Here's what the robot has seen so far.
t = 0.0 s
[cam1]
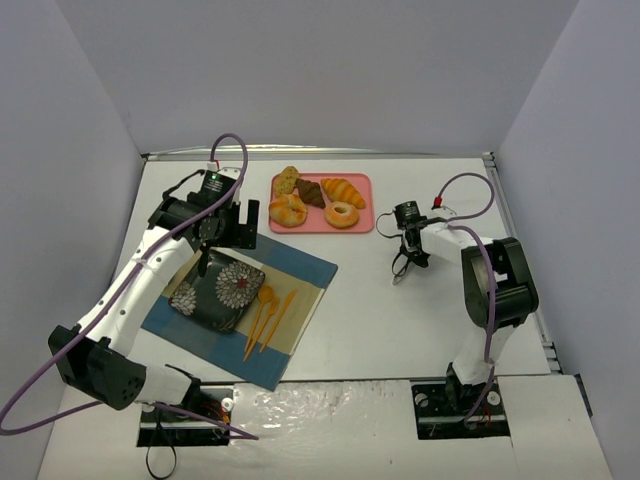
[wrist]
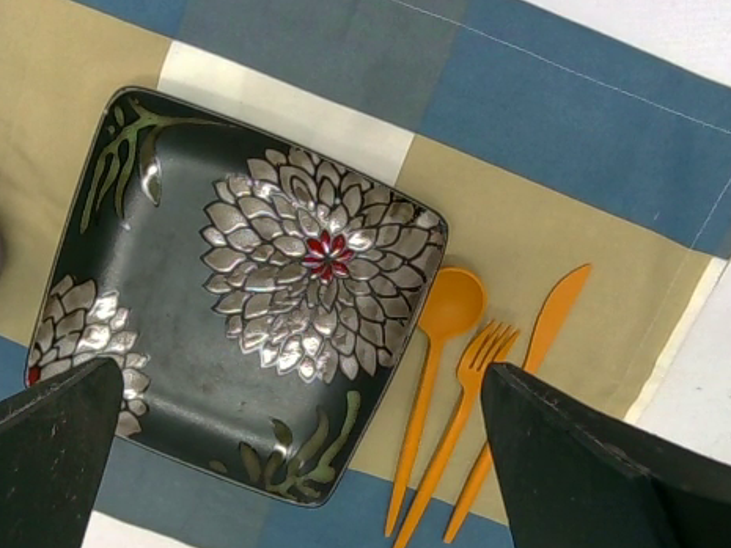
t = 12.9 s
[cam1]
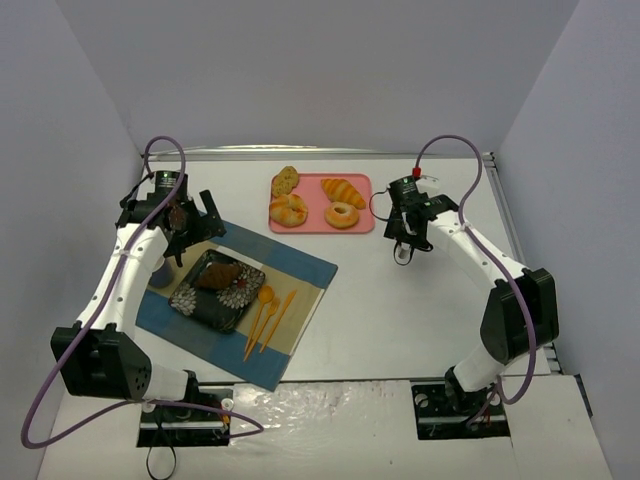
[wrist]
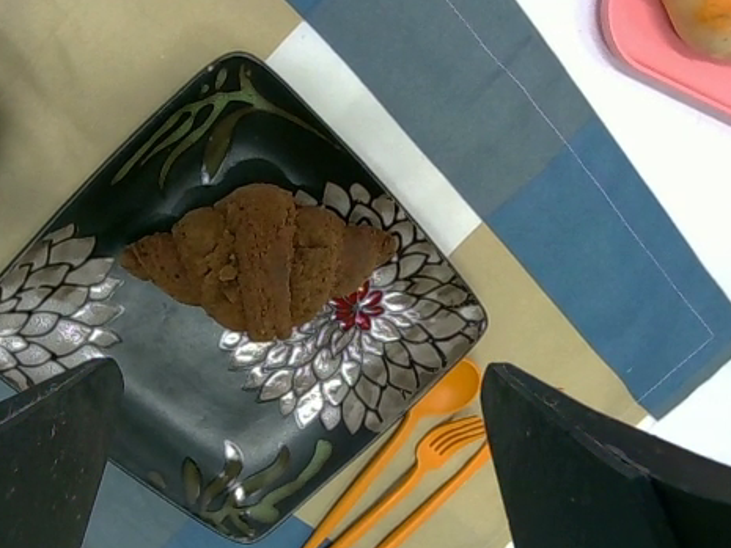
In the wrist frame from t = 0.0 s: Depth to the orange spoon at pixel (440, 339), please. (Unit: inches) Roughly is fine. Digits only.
14
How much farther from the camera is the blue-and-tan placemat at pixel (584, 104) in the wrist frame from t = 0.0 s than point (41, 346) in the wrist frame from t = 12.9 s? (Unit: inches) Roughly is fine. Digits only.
2
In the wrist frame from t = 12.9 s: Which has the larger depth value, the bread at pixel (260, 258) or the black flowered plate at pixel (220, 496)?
black flowered plate
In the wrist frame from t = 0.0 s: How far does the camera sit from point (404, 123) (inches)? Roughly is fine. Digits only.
13
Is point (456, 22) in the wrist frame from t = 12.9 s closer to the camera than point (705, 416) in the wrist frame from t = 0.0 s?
yes
